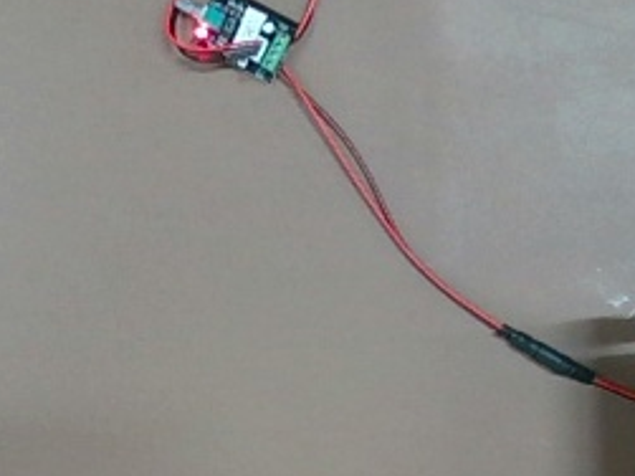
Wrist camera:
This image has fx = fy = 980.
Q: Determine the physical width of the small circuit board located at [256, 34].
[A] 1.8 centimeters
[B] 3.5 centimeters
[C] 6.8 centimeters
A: B
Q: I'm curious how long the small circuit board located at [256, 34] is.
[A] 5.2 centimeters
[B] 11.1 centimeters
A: A
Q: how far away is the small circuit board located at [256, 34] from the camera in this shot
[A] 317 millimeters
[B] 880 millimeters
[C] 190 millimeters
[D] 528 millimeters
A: D
